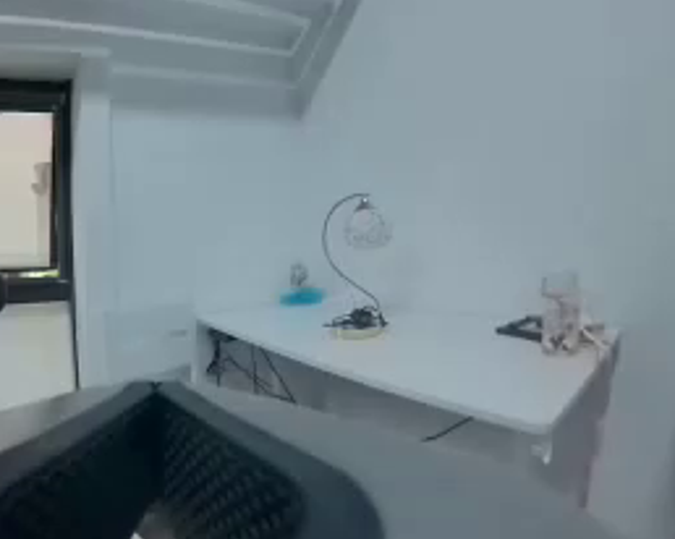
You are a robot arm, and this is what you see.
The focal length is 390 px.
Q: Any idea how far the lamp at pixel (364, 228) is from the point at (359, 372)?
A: 38.5 cm
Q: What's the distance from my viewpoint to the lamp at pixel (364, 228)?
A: 112.2 cm
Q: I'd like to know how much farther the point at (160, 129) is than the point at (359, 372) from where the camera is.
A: 37.8 cm
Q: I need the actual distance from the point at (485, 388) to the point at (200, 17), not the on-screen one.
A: 155.1 cm
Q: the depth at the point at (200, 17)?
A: 133.3 cm
